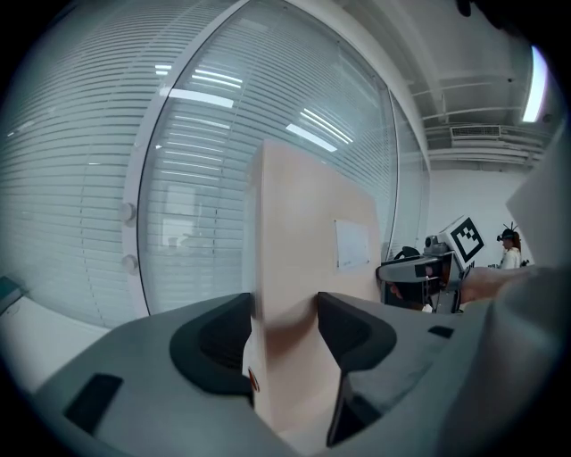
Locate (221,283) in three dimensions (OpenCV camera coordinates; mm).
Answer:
(-152, 131, 290)

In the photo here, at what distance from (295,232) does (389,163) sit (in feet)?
2.93

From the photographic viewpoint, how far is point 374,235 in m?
0.16

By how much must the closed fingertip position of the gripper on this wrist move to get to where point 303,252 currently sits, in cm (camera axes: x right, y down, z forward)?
(0.6, -3.5, -0.8)

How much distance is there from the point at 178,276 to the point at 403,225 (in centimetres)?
131.9

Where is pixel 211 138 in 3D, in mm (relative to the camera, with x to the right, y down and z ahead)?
(-160, -192, 236)

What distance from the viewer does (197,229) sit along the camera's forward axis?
9.89 inches

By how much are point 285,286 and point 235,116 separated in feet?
1.19

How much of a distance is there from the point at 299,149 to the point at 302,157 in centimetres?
28.1

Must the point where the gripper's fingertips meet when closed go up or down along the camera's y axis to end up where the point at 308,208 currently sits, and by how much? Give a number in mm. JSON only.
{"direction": "up", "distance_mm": 70}

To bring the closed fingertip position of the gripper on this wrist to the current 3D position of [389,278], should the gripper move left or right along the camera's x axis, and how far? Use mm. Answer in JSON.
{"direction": "right", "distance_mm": 152}

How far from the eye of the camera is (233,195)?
0.923 ft

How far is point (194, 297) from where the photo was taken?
0.844 feet

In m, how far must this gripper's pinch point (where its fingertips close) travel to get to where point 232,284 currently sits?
0.25

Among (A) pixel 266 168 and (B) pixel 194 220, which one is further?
(B) pixel 194 220

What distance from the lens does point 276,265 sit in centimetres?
9.3

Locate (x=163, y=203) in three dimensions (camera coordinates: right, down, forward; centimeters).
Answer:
(-24.0, -4.8, 20.9)

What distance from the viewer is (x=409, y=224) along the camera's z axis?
3.227ft

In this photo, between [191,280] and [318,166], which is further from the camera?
[191,280]

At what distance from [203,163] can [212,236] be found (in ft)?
0.51

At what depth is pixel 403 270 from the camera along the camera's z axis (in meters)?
0.15

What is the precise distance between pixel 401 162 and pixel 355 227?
108.9 centimetres

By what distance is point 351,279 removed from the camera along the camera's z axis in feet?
0.41

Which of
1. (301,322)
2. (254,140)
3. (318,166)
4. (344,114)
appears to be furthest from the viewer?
(344,114)

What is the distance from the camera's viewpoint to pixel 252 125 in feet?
0.90

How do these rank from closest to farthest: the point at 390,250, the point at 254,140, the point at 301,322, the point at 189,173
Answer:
the point at 301,322
the point at 189,173
the point at 254,140
the point at 390,250
